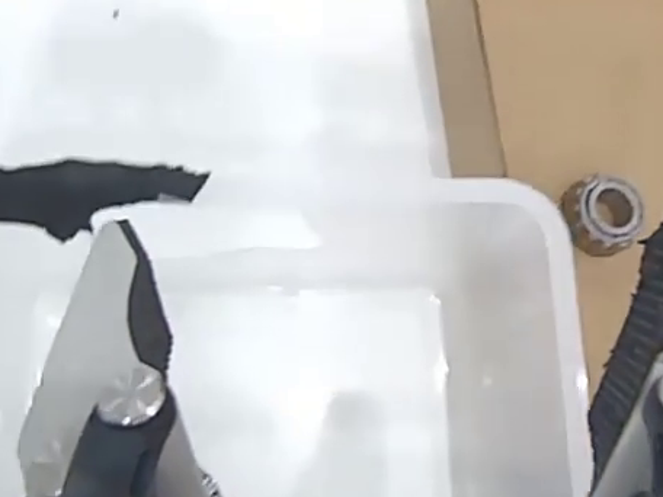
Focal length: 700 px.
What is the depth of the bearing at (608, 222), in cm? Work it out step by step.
True size ≈ 3.6 cm
Edges: (590, 176), (620, 250)
Apparent size = √((620 - 590)² + (250 - 176)²) = 80 px
Depth = focal length · true size / apparent size = 700 · 3.6 / 80 = 31.5 cm
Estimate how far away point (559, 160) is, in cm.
33.4
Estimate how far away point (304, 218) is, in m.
0.222
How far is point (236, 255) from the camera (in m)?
0.282
